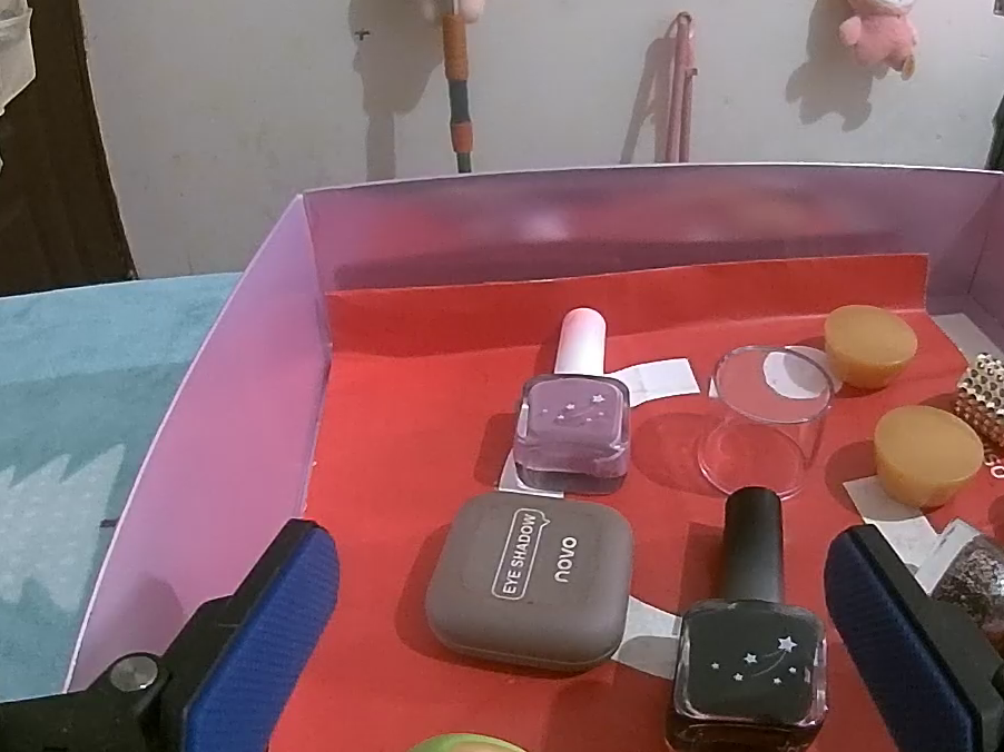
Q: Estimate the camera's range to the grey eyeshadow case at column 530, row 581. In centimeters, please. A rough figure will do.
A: Maybe 16 centimeters.
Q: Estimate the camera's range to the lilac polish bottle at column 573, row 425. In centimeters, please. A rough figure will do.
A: Maybe 20 centimeters.
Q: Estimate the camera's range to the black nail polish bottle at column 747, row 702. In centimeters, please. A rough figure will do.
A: Maybe 13 centimeters.
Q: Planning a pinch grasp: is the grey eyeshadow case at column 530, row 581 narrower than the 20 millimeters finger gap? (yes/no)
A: no
